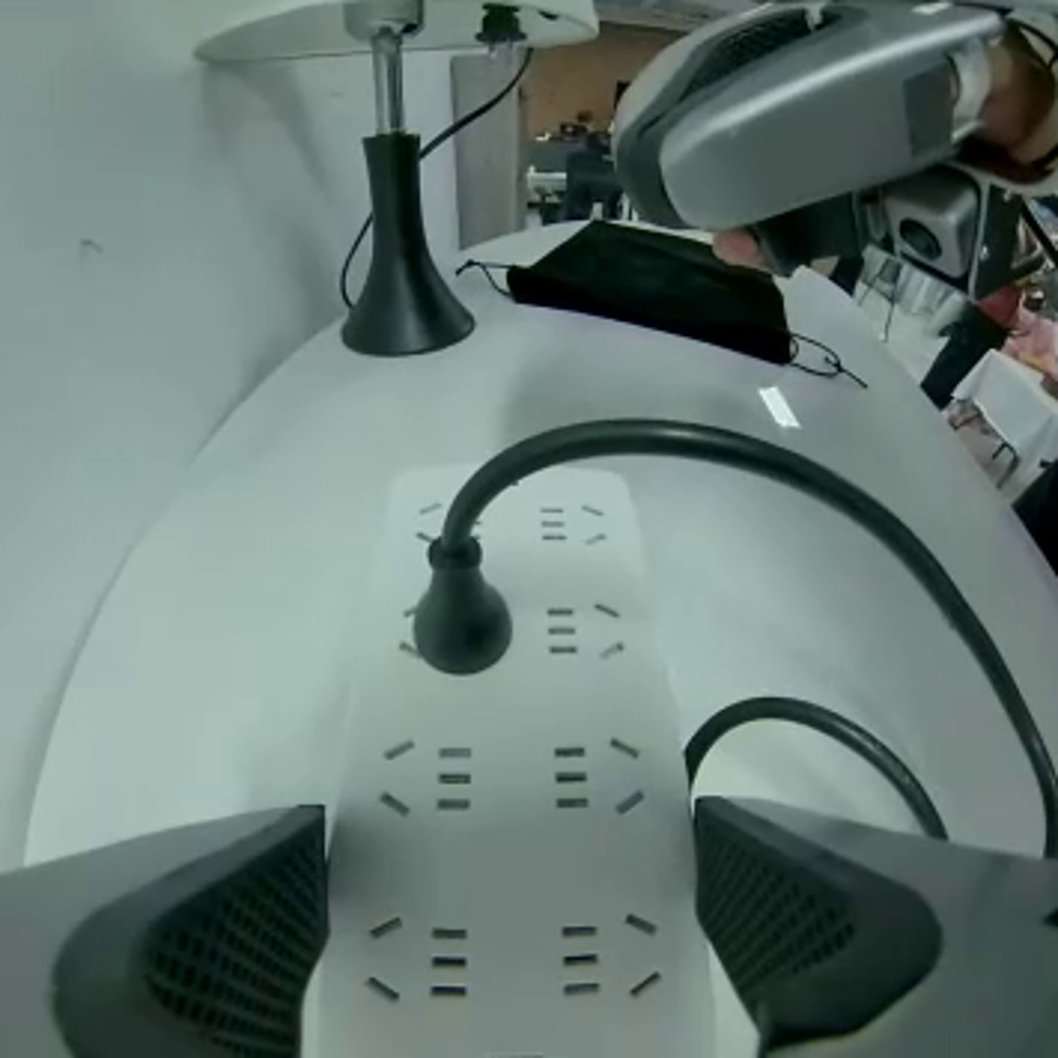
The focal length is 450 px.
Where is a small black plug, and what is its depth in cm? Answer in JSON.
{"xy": [463, 621], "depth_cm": 9.4}
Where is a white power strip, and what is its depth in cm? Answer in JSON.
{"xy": [490, 1002], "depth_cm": 6.6}
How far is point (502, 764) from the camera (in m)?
0.093
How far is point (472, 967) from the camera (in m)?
0.070
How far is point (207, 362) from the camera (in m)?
0.216
